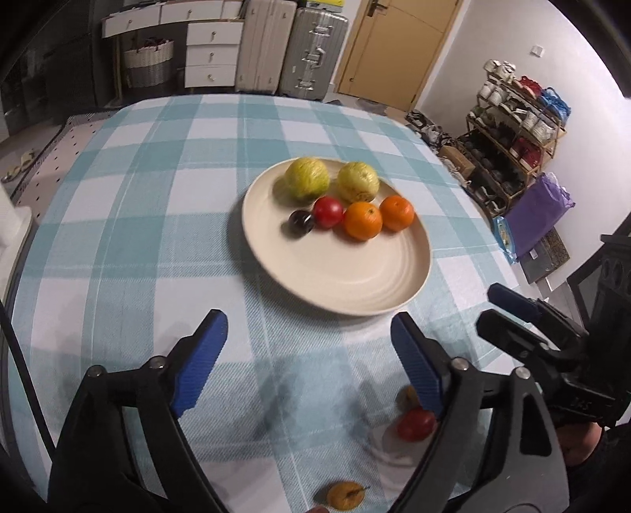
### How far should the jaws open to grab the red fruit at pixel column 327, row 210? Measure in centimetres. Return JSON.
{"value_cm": 3.0}

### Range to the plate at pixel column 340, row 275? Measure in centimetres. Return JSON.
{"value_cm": 22.2}

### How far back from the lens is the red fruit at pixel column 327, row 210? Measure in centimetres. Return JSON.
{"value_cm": 23.2}

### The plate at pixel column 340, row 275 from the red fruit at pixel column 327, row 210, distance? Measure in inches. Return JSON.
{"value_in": 2.5}

